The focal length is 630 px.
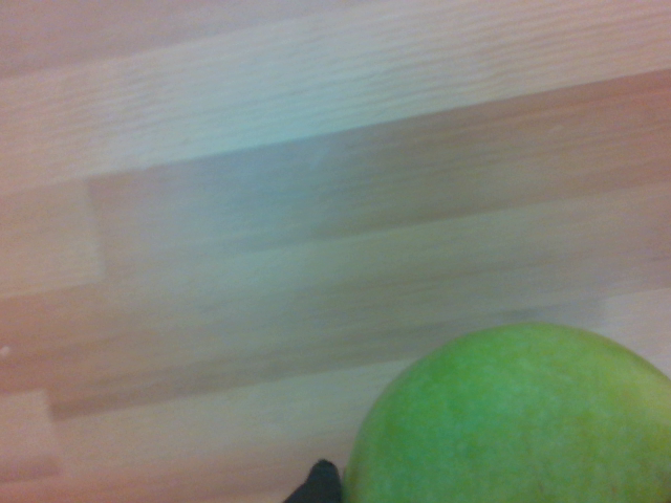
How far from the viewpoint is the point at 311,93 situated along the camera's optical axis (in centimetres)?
26.3

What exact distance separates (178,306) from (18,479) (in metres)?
0.118

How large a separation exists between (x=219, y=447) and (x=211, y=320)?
6.2 cm

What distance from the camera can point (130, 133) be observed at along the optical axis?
270mm

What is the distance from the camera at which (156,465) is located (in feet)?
0.980

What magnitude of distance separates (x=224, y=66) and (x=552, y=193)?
5.72 inches

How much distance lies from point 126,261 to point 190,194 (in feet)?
0.137

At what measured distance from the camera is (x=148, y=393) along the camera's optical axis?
0.292m

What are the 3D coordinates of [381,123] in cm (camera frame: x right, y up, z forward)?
(1.8, 5.1, 26.4)

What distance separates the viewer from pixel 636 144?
26.1cm

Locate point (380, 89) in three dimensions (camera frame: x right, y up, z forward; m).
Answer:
(0.018, 0.064, 0.261)

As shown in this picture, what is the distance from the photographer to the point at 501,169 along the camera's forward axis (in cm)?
26.6

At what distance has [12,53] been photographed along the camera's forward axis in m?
0.265

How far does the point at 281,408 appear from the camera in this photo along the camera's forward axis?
29.1 centimetres

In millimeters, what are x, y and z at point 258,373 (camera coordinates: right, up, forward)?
(-35, -58, 288)

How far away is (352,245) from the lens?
0.275 meters

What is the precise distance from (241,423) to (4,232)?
0.442 ft

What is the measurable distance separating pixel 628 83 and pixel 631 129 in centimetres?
1.8
